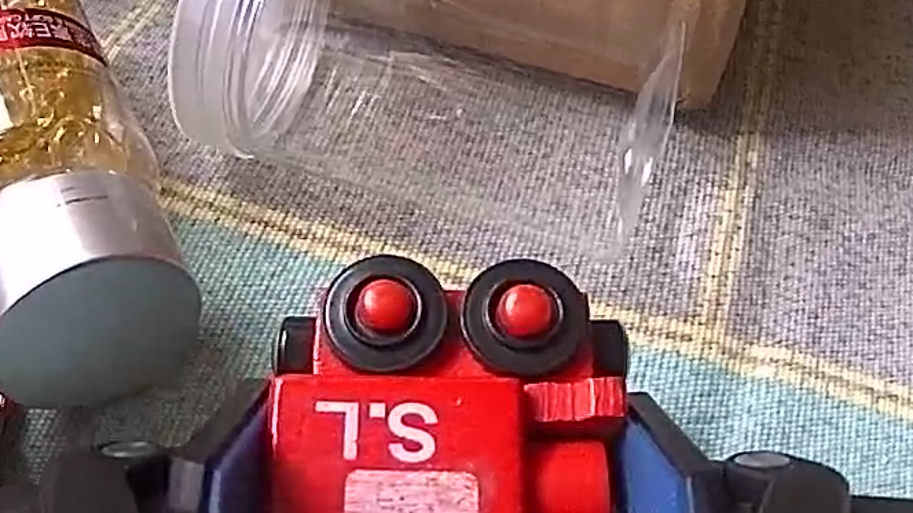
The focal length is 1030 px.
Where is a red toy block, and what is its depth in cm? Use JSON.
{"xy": [396, 488], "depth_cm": 11.8}
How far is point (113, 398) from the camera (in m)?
0.168
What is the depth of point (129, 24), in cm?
23.8
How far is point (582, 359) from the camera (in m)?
0.132
